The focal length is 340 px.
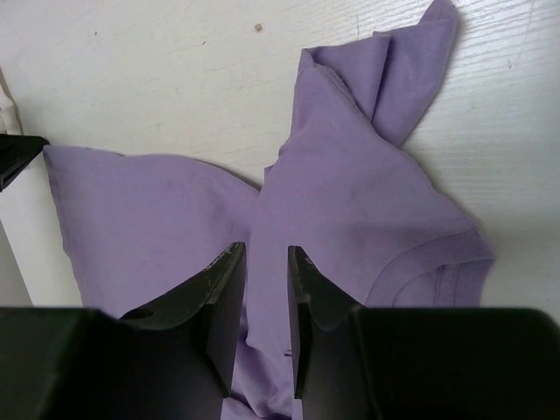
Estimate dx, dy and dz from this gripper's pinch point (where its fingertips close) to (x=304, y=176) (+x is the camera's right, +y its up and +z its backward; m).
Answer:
(0.023, 0.043, -0.080)

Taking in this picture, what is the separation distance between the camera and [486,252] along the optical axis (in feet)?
0.639

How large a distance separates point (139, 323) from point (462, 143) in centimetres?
19.4

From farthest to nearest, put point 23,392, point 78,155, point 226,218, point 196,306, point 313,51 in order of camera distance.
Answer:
point 78,155 → point 226,218 → point 313,51 → point 196,306 → point 23,392

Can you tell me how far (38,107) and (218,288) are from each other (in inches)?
20.64

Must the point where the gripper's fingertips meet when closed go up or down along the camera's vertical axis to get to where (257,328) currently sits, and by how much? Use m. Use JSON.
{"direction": "down", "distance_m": 0.092}

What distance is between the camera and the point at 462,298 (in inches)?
8.42

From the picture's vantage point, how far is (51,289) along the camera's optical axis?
2.176 ft

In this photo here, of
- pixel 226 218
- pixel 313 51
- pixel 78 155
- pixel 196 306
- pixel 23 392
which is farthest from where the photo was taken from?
pixel 78 155

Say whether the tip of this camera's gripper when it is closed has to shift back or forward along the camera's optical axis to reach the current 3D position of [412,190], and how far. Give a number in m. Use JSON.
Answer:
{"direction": "forward", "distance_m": 0.051}

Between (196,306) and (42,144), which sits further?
(42,144)

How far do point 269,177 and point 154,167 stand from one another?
168 mm

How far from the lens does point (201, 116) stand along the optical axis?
11.90 inches

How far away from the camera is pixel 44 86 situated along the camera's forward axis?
44.6 centimetres

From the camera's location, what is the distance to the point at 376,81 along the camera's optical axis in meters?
0.198

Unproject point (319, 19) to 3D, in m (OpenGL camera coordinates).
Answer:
(0.026, 0.126, -0.219)

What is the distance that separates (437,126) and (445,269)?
87mm

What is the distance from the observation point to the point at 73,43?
1.245 feet

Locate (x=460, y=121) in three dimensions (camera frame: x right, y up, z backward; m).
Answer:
(0.102, 0.053, -0.193)

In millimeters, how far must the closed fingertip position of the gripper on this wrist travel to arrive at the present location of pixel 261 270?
141

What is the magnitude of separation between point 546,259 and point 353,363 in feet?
0.668

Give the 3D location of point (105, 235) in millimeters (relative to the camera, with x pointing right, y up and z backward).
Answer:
(-240, -28, -467)

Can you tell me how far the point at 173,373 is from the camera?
58 mm

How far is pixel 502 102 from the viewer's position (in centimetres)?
17.9

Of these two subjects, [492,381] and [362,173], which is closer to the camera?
[492,381]

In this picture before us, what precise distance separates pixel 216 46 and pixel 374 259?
20.4 cm
